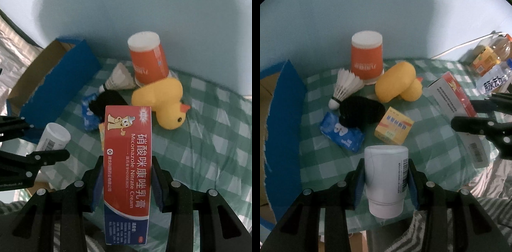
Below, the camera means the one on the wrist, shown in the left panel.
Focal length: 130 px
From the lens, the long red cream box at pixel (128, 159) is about 0.104m away.
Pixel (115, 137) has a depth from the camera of 0.109m.
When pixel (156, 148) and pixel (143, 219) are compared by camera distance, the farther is pixel (156, 148).
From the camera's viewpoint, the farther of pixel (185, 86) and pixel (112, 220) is pixel (185, 86).
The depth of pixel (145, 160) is 0.103m.
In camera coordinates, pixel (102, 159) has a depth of 0.109m.
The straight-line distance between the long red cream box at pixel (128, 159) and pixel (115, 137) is 0.022m.
